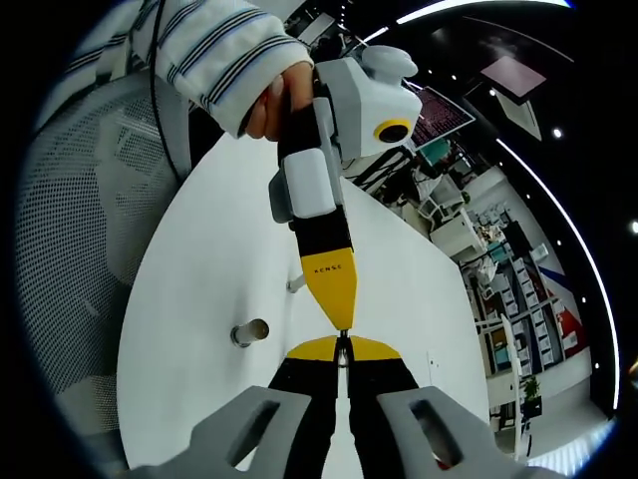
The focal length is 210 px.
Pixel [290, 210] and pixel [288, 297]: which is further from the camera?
pixel [288, 297]

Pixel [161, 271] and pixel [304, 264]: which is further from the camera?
pixel [161, 271]

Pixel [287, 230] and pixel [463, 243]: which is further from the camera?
pixel [463, 243]

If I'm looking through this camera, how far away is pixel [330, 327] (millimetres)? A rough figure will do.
297

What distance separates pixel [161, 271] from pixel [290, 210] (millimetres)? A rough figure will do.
192

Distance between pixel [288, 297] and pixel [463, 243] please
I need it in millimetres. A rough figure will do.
3515

